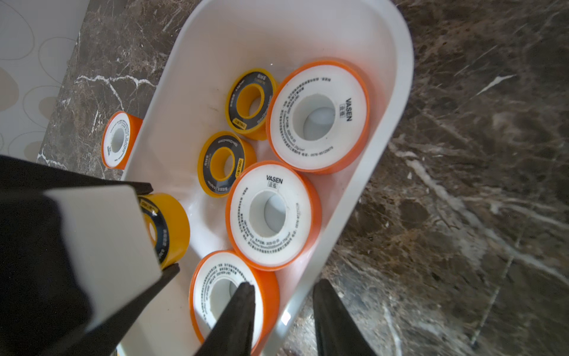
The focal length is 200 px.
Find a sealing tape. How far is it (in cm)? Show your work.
Location: (324, 84)
Endpoints: (315, 173), (320, 61)
Size in the image = sqrt((320 - 315)^2 + (173 - 61)^2) = 112 px
True size ≈ 7.3 cm
Distance = focal length * true size / size in the image = 200 * 7.3 / 112 = 13.0 cm
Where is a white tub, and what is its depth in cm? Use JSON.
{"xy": [236, 36], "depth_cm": 16.0}
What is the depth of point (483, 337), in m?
0.106
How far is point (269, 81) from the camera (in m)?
0.163
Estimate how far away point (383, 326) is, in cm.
12.7
